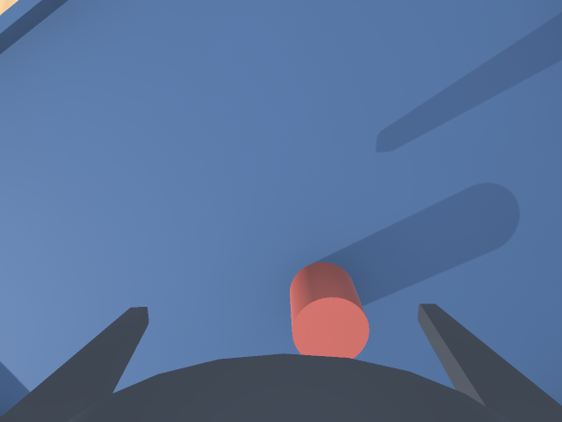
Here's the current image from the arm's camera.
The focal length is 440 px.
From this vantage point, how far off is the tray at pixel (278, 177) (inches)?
6.8 in
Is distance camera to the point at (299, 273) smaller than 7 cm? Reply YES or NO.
NO
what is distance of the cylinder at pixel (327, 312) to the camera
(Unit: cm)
15.5 cm
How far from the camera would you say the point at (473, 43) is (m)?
0.161 m
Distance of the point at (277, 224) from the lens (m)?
0.179 m
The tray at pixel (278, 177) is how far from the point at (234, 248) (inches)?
1.4 in
